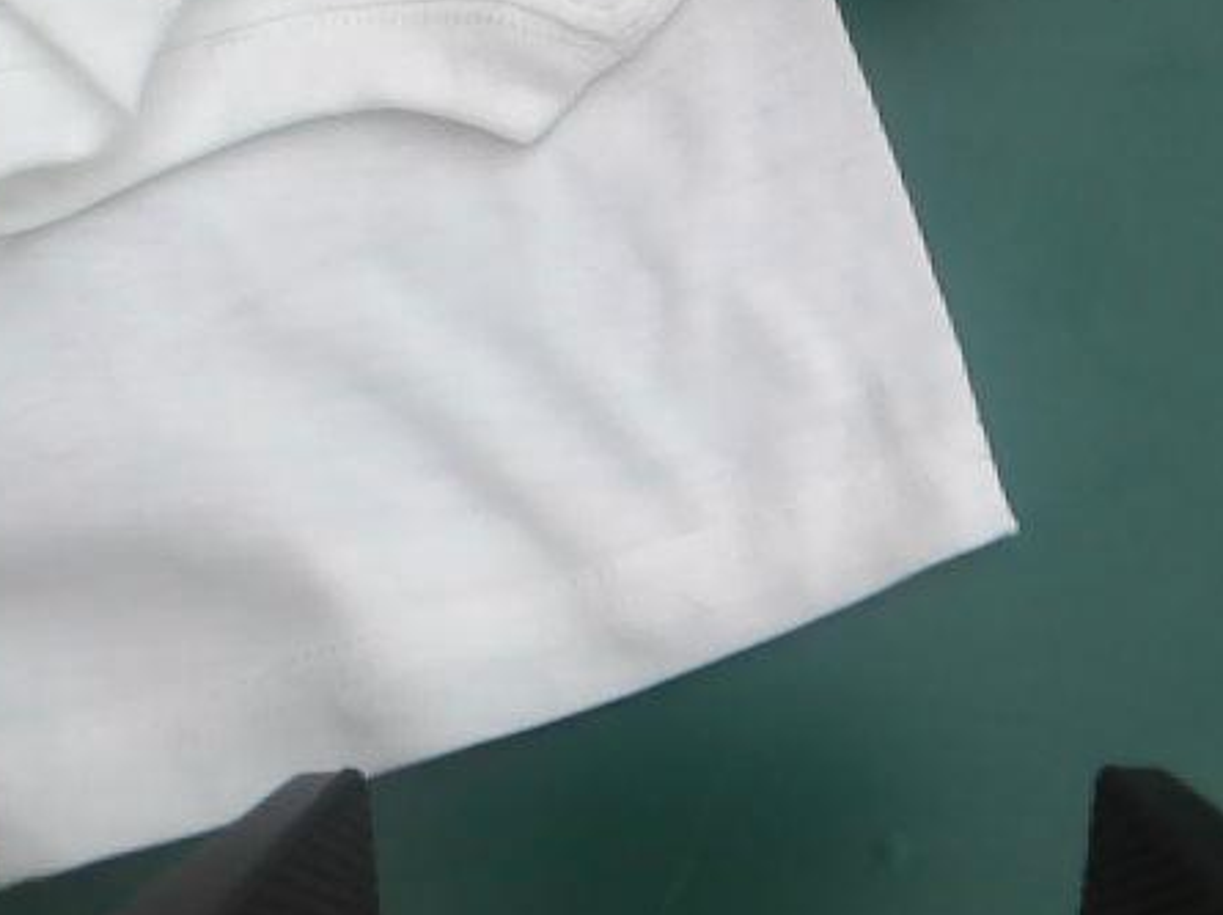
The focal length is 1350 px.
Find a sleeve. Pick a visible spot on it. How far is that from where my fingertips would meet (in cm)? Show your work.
Where the fingertips would meet: pixel (720, 866), depth ≈ 12.2 cm
Sleeve: pixel (438, 465), depth ≈ 24.0 cm
Ahead = object depth - fingertip depth = 24.0 - 12.2 = 11.8 cm
Right of the fingertips ≈ -4.9 cm
Down from the fingertips ≈ -4.0 cm
Straight-line distance = sqrt(ahead^2 + right^2 + down^2) = sqrt(11.8^2 + (-4.9)^2 + (-4.0)^2) = 13.4 cm
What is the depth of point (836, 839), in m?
0.236
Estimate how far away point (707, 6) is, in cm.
25.6
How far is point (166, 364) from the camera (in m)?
0.239
